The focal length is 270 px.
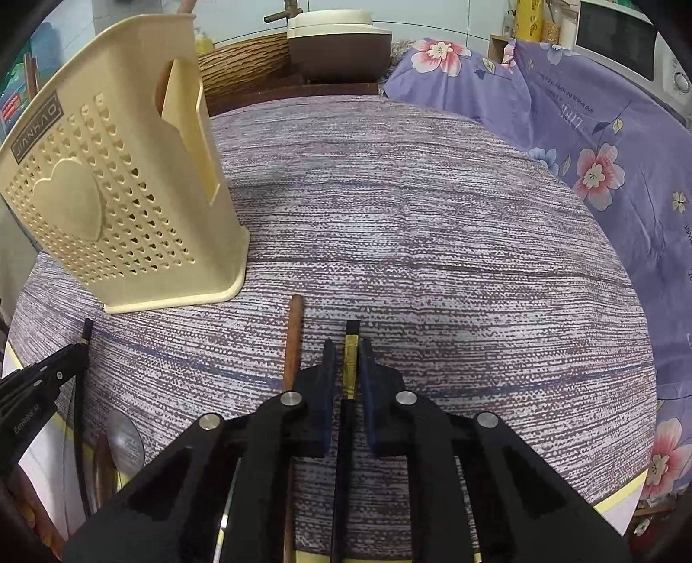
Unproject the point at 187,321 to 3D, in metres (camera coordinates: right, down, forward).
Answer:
(-0.099, 0.026, 0.144)

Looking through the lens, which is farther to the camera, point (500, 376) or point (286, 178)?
point (286, 178)

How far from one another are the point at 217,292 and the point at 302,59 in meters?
0.572

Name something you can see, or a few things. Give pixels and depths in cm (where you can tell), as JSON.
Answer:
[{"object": "striped tablecloth", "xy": [410, 217], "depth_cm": 18.5}, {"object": "brown wooden chopstick", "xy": [294, 338], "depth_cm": 13.0}, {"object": "metal spoon", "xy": [125, 442]}, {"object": "brown pot", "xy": [337, 48]}, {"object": "purple floral cloth", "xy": [605, 152]}, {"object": "cream perforated utensil holder", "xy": [129, 195], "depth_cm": 8.1}]

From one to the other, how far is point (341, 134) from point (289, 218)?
15.4 cm

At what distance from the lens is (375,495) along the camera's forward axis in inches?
3.48

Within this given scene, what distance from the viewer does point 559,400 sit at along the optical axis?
9.8cm

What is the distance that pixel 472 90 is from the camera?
42.9 cm

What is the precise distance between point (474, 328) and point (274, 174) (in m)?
0.210

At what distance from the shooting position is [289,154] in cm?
25.1

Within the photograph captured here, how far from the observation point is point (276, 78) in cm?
55.5

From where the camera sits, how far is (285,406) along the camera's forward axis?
0.073m

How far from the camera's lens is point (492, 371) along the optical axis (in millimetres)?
116

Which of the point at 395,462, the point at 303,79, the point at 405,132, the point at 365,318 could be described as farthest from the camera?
the point at 303,79

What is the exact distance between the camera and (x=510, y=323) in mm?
131

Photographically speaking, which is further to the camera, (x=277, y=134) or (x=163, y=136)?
(x=277, y=134)

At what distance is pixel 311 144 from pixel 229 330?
0.712 feet

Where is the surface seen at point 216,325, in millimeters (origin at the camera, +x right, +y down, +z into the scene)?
(-76, 27, 141)
